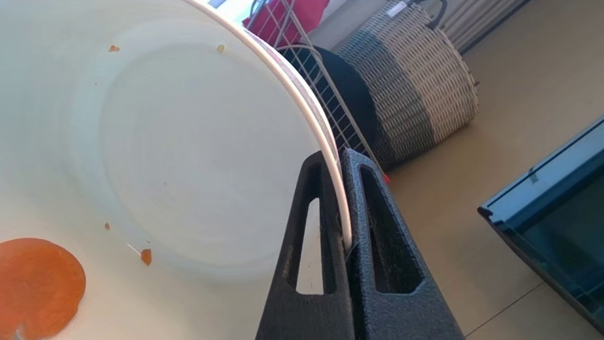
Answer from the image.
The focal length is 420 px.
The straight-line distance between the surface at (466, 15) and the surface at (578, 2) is 28.9 centimetres.
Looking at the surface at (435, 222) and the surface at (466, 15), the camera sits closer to the surface at (435, 222).
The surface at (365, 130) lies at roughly 101.5 centimetres from the camera.
